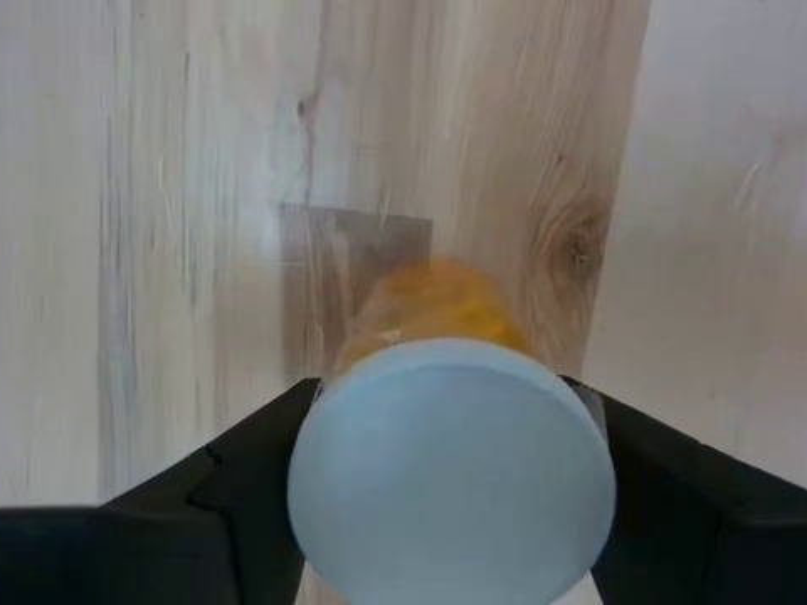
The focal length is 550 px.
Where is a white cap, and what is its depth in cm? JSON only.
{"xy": [451, 471], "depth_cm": 7.2}
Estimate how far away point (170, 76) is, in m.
0.135
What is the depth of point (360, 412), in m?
0.072
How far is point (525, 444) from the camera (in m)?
0.071
